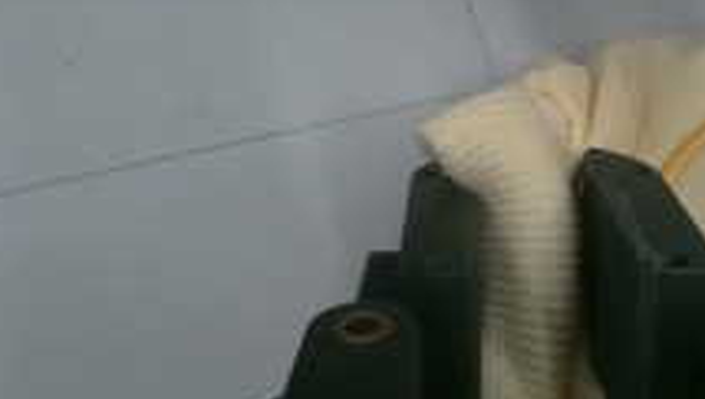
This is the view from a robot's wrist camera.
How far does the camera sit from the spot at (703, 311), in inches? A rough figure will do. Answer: Looks like 3 inches.
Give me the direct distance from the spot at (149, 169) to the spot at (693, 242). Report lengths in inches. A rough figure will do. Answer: Around 4 inches.
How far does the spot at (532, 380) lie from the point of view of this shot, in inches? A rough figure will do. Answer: The camera is 4 inches from the spot at (532, 380).
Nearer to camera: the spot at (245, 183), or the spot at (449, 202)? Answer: the spot at (449, 202)
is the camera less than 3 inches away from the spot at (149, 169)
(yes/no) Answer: No.
